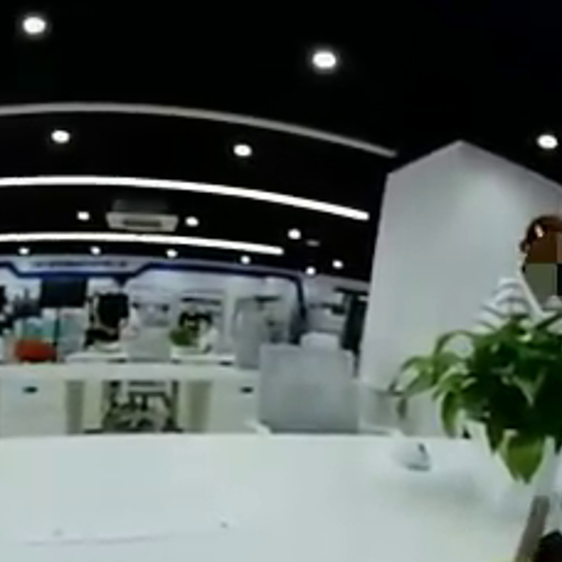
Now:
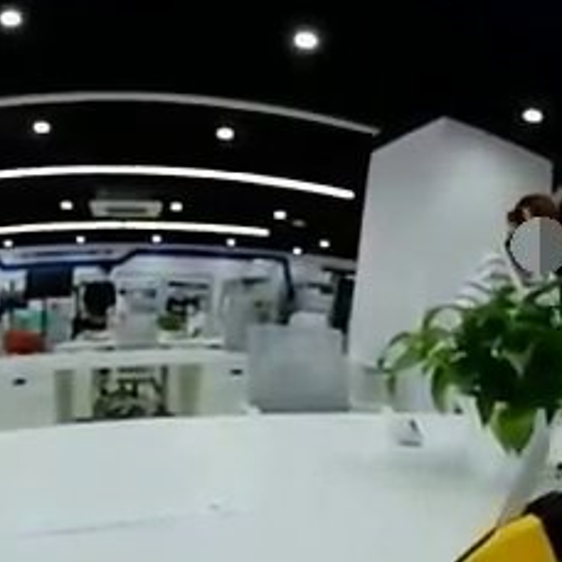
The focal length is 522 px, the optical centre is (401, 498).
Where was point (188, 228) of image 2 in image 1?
[203, 243]
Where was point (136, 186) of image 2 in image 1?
[153, 199]
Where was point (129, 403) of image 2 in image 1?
[138, 416]
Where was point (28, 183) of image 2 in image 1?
[45, 191]
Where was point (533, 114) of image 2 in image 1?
[548, 140]
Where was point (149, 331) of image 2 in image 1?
[161, 345]
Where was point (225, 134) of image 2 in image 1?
[242, 151]
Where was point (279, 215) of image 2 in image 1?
[294, 234]
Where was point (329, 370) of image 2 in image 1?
[339, 392]
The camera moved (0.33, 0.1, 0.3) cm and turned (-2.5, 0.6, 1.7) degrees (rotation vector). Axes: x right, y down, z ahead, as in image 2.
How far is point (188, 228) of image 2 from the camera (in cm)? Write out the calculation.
Same point in image 1: (203, 243)
Lens distortion: too large to triangulate
Depth by eye ≈ 445.0 cm
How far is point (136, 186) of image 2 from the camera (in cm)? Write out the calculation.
Same point in image 1: (153, 199)
Lens distortion: too large to triangulate
Depth by eye ≈ 396.9 cm
